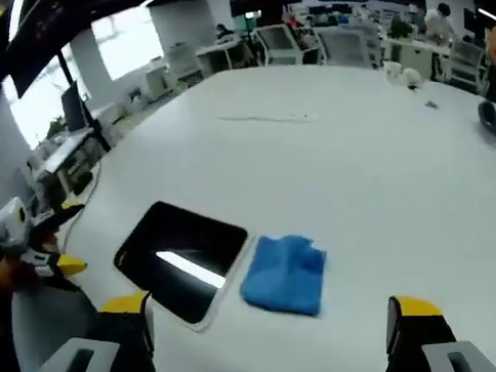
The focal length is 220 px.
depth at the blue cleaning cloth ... 23 centimetres.
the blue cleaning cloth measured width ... 9 centimetres.
